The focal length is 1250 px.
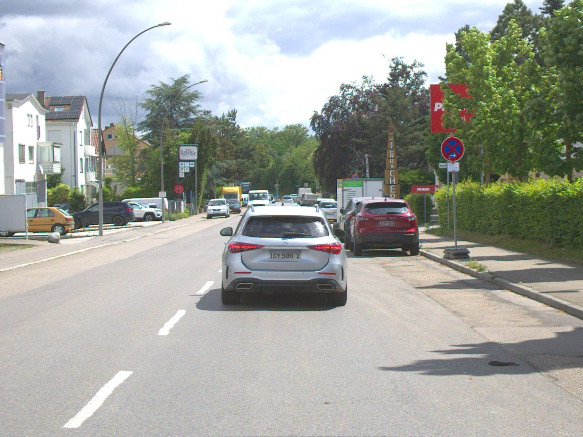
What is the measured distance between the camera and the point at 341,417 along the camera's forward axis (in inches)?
350

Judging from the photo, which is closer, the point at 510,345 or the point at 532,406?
the point at 532,406

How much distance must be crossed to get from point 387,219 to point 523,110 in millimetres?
5745

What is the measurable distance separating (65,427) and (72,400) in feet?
3.99

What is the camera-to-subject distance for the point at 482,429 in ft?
27.9

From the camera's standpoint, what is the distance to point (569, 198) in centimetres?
3055

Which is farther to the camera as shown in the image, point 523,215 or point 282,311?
point 523,215

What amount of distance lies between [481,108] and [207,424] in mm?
37190

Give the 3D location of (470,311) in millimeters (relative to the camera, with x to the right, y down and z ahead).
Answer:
(2514, 1293, 17526)

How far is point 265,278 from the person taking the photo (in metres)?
16.8

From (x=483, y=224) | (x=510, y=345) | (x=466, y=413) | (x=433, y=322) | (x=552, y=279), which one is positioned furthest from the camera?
(x=483, y=224)

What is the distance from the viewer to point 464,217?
1928 inches

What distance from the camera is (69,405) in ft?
30.6

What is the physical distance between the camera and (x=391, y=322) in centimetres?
1607

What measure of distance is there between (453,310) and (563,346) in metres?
4.40

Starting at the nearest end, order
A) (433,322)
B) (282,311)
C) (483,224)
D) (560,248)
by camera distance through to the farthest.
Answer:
(433,322) < (282,311) < (560,248) < (483,224)

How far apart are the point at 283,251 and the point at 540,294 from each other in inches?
186

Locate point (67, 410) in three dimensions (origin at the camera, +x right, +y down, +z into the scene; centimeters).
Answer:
(-163, 139, 913)

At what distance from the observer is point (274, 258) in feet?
54.5

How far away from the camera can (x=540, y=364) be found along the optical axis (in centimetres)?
1185

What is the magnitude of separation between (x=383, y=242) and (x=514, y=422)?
2554 cm

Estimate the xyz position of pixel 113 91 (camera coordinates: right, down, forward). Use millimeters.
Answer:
(-8407, -5960, 58979)

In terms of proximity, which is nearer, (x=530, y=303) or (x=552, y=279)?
(x=530, y=303)
